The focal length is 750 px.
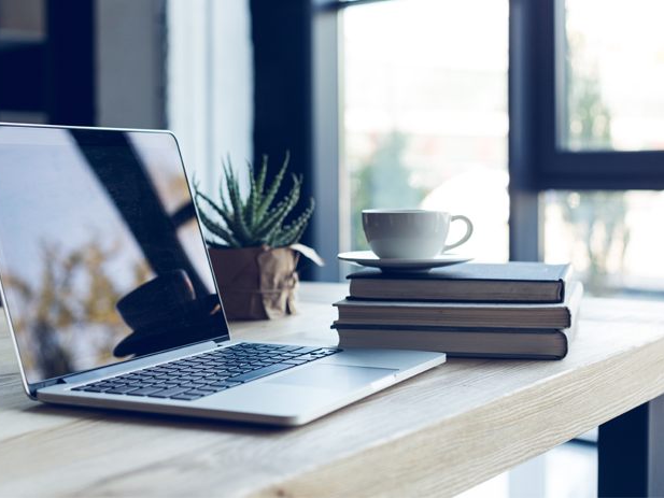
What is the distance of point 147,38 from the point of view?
103 inches

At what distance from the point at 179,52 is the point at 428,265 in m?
1.90

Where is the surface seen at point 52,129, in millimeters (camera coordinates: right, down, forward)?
(-261, -111, 694)

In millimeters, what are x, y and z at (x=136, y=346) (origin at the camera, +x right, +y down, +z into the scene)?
(-180, 90, 685)

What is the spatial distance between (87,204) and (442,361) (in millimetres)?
362

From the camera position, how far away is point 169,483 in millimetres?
408

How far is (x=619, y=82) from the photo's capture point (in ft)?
6.54

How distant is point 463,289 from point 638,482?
0.43 meters

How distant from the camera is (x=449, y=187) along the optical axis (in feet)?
7.74

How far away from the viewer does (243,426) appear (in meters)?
0.51

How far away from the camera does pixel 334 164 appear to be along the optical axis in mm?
2577

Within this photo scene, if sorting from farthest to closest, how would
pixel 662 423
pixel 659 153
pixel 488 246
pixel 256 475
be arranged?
pixel 488 246 > pixel 659 153 > pixel 662 423 > pixel 256 475

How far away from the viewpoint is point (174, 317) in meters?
0.74

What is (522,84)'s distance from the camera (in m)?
2.08

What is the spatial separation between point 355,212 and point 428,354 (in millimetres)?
1899

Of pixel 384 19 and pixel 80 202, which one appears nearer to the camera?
pixel 80 202

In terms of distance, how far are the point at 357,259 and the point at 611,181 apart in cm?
131

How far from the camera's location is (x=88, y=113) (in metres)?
2.75

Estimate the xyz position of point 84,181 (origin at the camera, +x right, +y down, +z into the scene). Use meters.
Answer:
(-0.23, -0.06, 0.70)

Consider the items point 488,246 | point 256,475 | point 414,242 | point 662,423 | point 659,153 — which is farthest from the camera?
point 488,246

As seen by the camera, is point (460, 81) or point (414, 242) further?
point (460, 81)

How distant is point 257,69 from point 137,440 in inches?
88.0

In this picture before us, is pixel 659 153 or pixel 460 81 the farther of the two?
pixel 460 81
